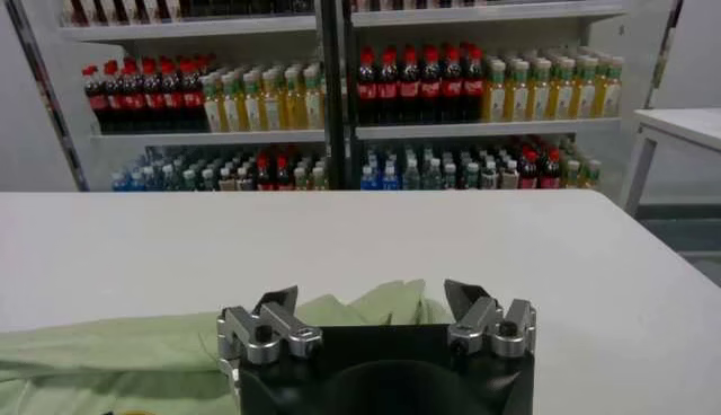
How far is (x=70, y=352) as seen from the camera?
395mm

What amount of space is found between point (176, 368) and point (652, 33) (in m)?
1.45

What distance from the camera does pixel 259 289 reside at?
50.8 cm

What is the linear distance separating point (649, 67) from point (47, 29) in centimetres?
192.8

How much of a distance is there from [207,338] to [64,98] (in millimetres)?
1367

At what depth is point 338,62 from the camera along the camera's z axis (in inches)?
45.26

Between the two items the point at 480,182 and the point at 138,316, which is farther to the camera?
the point at 480,182

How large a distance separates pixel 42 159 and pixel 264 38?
1743 mm

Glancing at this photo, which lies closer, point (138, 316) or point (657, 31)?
point (138, 316)

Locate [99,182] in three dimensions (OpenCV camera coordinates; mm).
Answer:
(-1019, -115, 1424)

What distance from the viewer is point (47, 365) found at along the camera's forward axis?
381mm

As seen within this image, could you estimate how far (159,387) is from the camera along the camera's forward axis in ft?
1.19

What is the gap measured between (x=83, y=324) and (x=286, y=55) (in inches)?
44.58

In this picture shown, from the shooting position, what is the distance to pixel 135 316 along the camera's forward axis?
45.6cm

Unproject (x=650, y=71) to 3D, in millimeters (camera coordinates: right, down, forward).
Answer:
(860, -422, 1113)

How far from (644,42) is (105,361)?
1508 mm

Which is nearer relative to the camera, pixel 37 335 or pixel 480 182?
pixel 37 335

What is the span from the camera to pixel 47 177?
2.17 meters

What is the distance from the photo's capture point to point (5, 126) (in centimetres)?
207.4

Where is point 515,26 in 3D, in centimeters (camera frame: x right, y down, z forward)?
(49.5, -60.8, 121.8)

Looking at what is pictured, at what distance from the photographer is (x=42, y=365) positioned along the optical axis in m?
0.38
